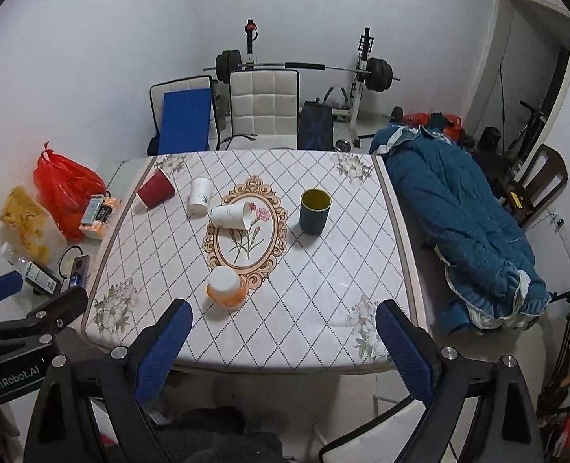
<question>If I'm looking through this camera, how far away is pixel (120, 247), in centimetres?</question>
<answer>Roughly 60.2 centimetres.</answer>
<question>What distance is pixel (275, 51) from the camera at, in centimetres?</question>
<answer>About 183.1 centimetres from the camera.</answer>
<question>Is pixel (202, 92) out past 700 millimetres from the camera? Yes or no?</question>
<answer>Yes</answer>
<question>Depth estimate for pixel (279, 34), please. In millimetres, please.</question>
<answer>I'd estimate 1683 millimetres.</answer>
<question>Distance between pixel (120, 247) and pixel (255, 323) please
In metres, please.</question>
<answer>Close to 0.463 metres.</answer>
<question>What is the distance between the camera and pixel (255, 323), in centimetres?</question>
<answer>Close to 49.8 centimetres.</answer>
